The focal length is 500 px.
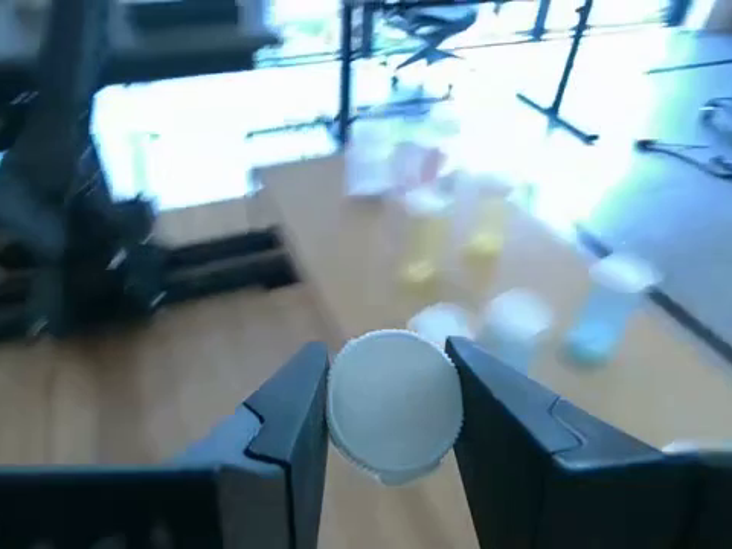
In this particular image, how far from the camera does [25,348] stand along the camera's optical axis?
446 mm

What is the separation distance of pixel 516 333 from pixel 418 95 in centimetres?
317.8

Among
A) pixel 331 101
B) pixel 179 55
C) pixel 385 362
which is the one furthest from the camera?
pixel 331 101

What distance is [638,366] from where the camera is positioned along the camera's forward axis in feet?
0.945

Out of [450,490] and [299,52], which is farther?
[299,52]

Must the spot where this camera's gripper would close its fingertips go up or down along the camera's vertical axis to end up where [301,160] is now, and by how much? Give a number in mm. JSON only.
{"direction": "up", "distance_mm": 123}

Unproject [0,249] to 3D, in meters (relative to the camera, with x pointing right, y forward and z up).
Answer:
(-0.172, 0.222, 0.012)

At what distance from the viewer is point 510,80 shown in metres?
3.379

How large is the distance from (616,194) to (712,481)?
105.34 inches

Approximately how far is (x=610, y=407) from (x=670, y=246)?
2178mm

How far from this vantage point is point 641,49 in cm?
408.4

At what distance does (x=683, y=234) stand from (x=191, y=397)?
7.706 feet

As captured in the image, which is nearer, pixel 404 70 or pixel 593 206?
pixel 593 206

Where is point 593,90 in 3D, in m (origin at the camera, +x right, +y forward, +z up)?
(1.541, 3.409, 1.247)

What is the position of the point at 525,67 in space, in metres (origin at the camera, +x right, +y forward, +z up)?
(1.126, 3.549, 1.468)

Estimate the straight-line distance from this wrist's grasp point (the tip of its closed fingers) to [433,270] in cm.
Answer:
23.6

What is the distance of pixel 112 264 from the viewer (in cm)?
47.3

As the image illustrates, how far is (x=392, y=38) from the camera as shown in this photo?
3.380m

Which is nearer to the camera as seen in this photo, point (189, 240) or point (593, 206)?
point (189, 240)

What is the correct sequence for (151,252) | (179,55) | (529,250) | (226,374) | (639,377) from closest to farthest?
1. (639,377)
2. (529,250)
3. (226,374)
4. (151,252)
5. (179,55)

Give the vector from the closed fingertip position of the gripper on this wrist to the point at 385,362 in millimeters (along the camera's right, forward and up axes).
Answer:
(-2, -16, 2)

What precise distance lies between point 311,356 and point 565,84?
3458 mm

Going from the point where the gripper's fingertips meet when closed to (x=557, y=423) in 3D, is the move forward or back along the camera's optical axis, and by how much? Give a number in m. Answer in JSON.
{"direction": "back", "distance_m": 0.040}

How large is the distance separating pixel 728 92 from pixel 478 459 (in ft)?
14.235

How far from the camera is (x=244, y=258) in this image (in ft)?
1.785

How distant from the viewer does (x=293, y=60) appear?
340.5cm

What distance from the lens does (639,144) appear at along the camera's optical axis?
284.9cm
